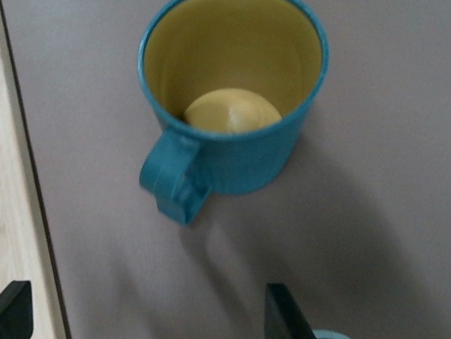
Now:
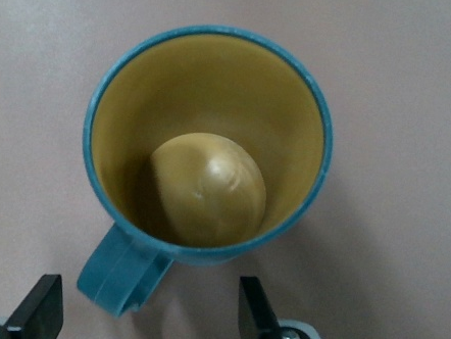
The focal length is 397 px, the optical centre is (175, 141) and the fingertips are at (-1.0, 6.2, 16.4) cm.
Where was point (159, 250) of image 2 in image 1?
[200, 140]
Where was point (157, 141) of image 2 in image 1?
[191, 97]
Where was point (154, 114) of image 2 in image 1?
[187, 66]
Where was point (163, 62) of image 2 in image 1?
[192, 16]
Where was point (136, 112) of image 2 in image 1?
[173, 61]
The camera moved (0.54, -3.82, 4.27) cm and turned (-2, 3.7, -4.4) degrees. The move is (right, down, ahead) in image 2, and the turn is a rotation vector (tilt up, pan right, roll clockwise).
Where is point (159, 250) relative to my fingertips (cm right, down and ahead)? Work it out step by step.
In image 1: (200, 140)
Lens distortion: small
Corrected for the turn = (200, 140) rotated by (2, -3.7, 4.4) degrees = (175, 127)
Disparity in y = 127 - 250 = -123 px
Pixels from centre = 127 - 141 = -14 px
Depth = (focal length · move down - pixels from centre · move ahead) / disparity = (397 · (-3.82) - (-14) · 4.27) / (-123) = (-1516.54 - (-59.78)) / (-123) = -1456.76 / (-123) = 11.8 cm
Right of the camera = (x - centre x) · depth / focal length = (159 - 175) · 11.8 / 397 = -0.5 cm
Down from the camera = (y - centre y) · depth / focal length = (250 - 141) · 11.8 / 397 = 3.2 cm
Offset = (right, down, depth) - fingertips = (-0.5, 3.2, 11.8) - (-1.0, 6.2, 16.4) = (0.5, -3.0, -4.6) cm
Between the fingers? no
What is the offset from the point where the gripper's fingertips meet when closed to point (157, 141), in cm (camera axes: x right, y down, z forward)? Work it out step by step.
In image 1: (191, 97)
Lens distortion: small
Corrected for the turn = (191, 97) rotated by (2, -3.7, 4.4) degrees = (169, 83)
Disparity in y = 83 - 141 = -58 px
Pixels from centre = 83 - 141 = -58 px
Depth = (focal length · move down - pixels from centre · move ahead) / disparity = (397 · (-3.82) - (-58) · 4.27) / (-58) = (-1516.54 - (-247.66)) / (-58) = -1268.88 / (-58) = 21.9 cm
Right of the camera = (x - centre x) · depth / focal length = (157 - 175) · 21.9 / 397 = -1.0 cm
Down from the camera = (y - centre y) · depth / focal length = (141 - 141) · 21.9 / 397 = 0.0 cm
Offset = (right, down, depth) - fingertips = (-1.0, 0.0, 21.9) - (-1.0, 6.2, 16.4) = (0.0, -6.2, 5.5) cm
Between the fingers? no
